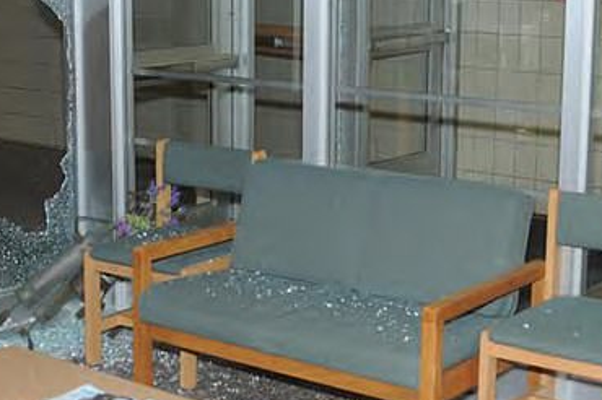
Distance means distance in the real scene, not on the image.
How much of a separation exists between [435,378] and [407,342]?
0.52ft

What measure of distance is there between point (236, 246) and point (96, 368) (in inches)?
28.9

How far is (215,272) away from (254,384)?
1.42 ft

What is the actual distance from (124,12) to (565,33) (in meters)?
2.00

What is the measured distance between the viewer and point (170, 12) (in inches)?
215

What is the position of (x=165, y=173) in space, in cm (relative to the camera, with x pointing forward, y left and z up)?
(525, 54, 11)

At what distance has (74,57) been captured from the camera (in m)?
5.49

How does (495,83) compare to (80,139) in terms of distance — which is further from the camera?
(80,139)

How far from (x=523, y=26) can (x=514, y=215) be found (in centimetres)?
80

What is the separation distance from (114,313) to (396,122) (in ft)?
4.45

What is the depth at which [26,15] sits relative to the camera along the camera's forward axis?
547 cm

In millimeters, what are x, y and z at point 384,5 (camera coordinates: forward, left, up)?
(5026, -319, 740)

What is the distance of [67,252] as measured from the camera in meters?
5.31

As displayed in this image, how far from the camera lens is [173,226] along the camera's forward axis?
16.9 ft

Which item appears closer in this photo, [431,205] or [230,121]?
[431,205]

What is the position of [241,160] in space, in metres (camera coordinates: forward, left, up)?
(5.06, 0.23, 0.15)

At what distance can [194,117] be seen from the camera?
5.44m

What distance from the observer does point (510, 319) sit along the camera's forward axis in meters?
3.98

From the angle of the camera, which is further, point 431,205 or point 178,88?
point 178,88

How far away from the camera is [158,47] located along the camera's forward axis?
5.49 metres

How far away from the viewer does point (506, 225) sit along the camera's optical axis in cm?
423
